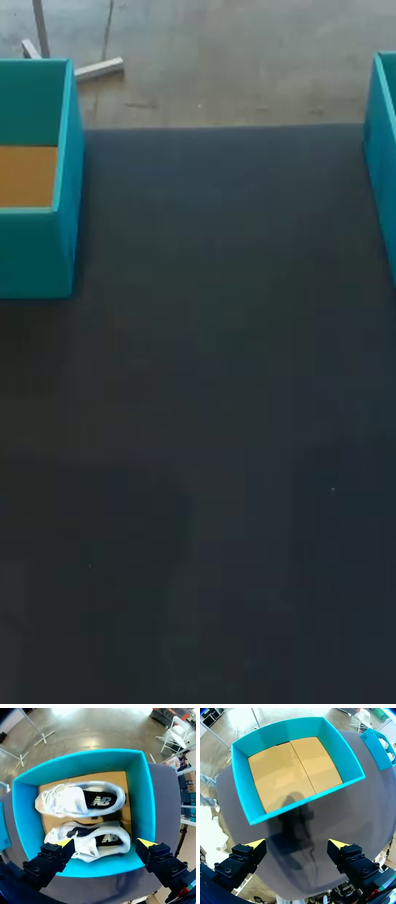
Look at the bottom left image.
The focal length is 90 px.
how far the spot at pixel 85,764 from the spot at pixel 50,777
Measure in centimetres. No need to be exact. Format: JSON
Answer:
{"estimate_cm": 13}
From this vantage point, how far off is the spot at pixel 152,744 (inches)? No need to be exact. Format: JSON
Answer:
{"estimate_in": 41}
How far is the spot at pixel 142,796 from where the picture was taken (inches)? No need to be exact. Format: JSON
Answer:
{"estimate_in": 8}
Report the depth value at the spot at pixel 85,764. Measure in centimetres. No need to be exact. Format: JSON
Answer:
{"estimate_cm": 20}
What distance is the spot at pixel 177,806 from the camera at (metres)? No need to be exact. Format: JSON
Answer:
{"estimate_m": 0.30}
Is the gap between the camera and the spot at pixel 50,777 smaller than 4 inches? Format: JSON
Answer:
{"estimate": false}
